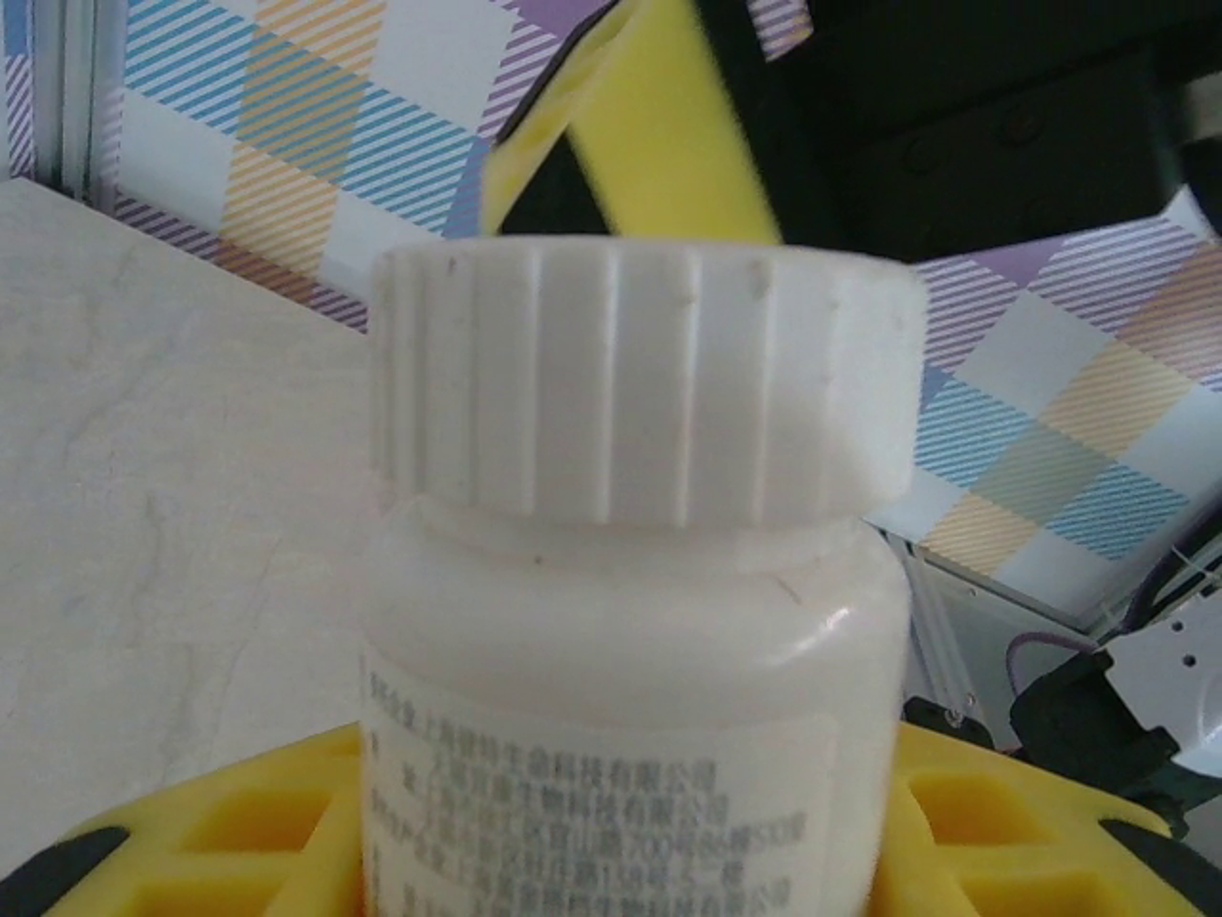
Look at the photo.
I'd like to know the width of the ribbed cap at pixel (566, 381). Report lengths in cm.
1.8 cm.
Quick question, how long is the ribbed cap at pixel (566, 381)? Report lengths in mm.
44 mm.
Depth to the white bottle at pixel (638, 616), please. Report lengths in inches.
2.0 in.
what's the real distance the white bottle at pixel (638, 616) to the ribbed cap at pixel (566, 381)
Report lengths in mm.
17 mm.
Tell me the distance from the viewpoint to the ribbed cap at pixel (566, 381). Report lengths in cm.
5.0 cm.
